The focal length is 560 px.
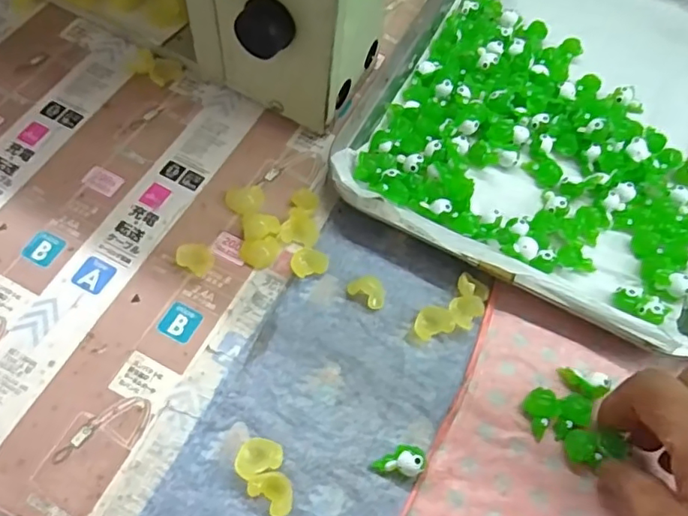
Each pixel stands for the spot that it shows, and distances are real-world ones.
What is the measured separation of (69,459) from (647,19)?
0.539 meters

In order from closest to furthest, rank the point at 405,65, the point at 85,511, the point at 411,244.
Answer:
the point at 85,511, the point at 411,244, the point at 405,65

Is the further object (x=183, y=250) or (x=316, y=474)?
(x=183, y=250)

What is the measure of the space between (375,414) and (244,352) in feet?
0.262

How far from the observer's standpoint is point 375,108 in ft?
1.269

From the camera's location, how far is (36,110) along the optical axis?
382 millimetres

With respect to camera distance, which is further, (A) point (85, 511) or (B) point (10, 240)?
(B) point (10, 240)

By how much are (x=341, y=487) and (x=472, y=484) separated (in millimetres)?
69

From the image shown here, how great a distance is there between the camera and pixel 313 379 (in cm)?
31.2

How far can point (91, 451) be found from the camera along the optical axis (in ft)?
0.944

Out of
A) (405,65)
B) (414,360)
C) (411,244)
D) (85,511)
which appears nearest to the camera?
(85,511)

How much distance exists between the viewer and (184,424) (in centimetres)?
29.7

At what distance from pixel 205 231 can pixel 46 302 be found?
0.323ft

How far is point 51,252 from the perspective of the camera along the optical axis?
33.7 centimetres

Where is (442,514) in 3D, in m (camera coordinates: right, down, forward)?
(0.050, 0.131, 0.288)

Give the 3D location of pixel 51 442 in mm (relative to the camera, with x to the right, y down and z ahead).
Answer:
(-150, 95, 288)

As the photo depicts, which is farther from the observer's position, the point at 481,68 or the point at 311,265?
the point at 481,68

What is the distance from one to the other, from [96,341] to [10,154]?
0.484ft

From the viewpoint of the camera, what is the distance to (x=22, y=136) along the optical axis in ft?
1.219

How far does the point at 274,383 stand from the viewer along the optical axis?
1.014ft

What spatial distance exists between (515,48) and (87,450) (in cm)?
39.2

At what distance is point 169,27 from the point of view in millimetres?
409

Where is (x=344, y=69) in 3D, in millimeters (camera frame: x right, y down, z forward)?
(0, -120, 357)
